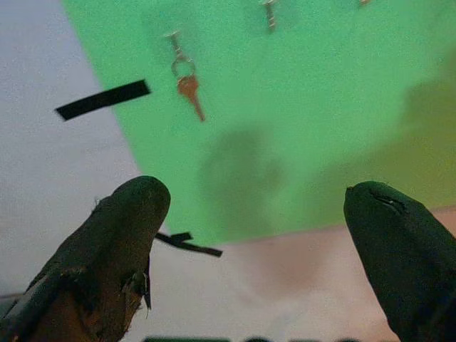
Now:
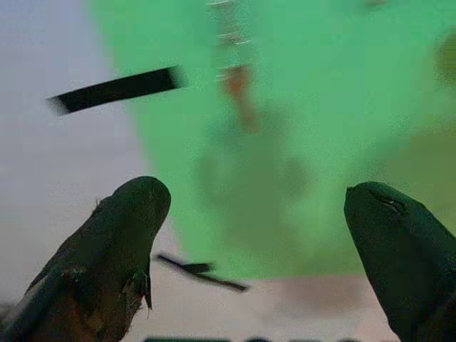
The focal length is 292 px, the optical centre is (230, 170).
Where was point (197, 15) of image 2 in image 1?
[157, 43]
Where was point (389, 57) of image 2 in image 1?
[293, 62]
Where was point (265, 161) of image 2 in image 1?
[219, 144]
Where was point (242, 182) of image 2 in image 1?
[205, 162]
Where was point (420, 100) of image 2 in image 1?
[322, 90]
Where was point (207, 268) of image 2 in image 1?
[187, 239]
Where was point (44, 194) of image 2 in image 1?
[51, 186]
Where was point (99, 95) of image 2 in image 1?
[91, 103]
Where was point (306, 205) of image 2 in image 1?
[256, 177]
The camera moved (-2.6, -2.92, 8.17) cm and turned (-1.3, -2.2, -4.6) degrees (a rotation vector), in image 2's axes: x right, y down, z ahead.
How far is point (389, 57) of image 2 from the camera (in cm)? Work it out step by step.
Same point in image 1: (293, 62)
Lens distortion: small
Corrected for the turn = (293, 62) rotated by (1.3, 2.2, 4.6) degrees = (314, 59)
Shift in x = 314 − 389 = -75 px
Pixels from centre = 314 − 230 = 84 px
Depth = (focal length × move right − pixels from centre × move ahead) ÷ shift = (292 × (-2.6) − 84 × 8.17) ÷ (-75) = (-759.2 − 686.28) ÷ (-75) = -1445.48 ÷ (-75) = 19.3 cm
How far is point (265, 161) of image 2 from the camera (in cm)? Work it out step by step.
Same point in image 1: (219, 144)
Lens distortion: small
Corrected for the turn = (219, 144) rotated by (1.3, 2.2, 4.6) degrees = (233, 137)
Shift in x = 233 − 265 = -32 px
Pixels from centre = 233 − 230 = 3 px
Depth = (focal length × move right − pixels from centre × move ahead) ÷ shift = (292 × (-2.6) − 3 × 8.17) ÷ (-32) = (-759.2 − 24.51) ÷ (-32) = -783.71 ÷ (-32) = 24.5 cm
